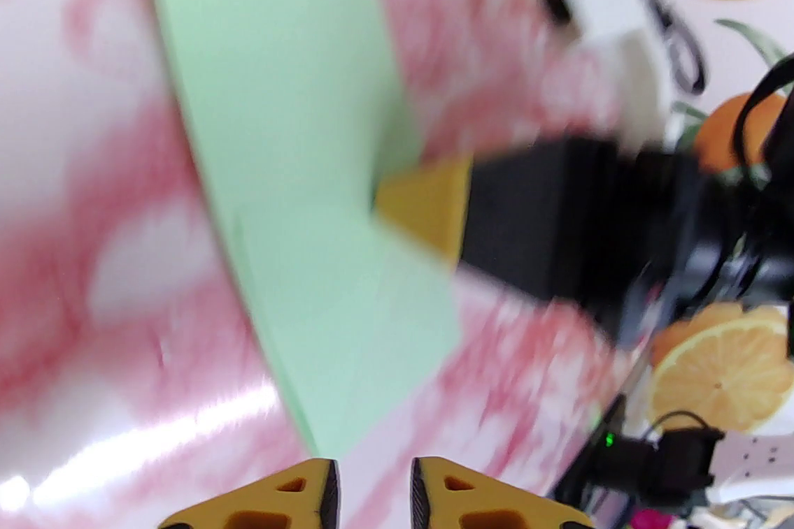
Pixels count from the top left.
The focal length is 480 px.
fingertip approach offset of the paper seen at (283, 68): 9.3 cm
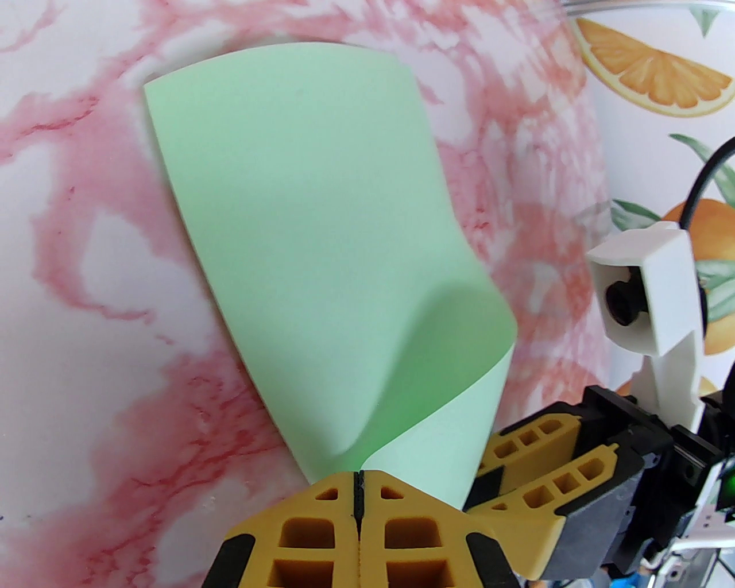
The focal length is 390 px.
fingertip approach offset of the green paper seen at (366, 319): 2.6 cm
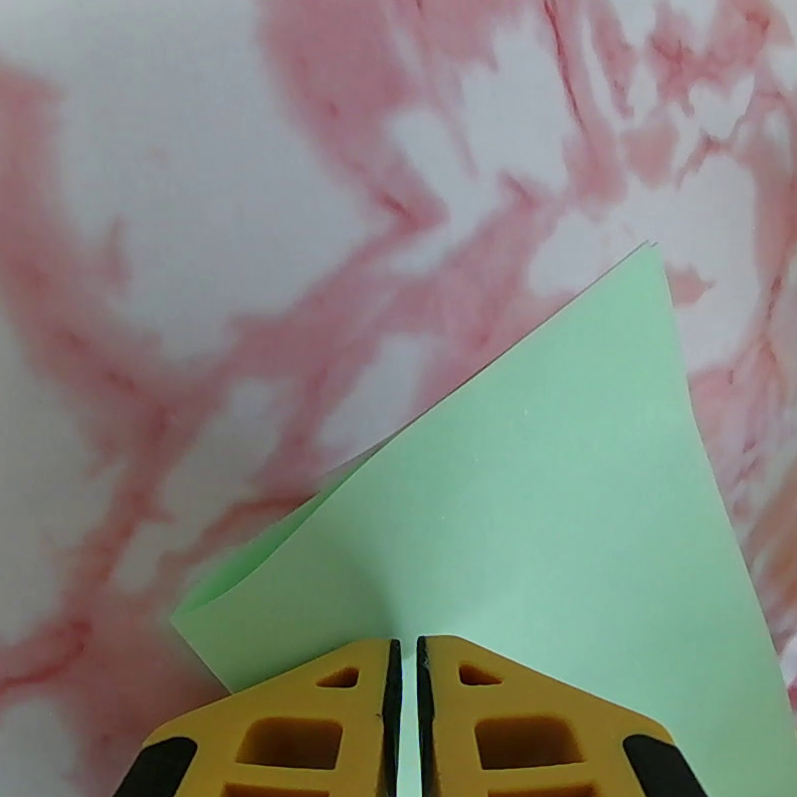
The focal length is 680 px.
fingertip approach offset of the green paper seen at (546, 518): 1.9 cm
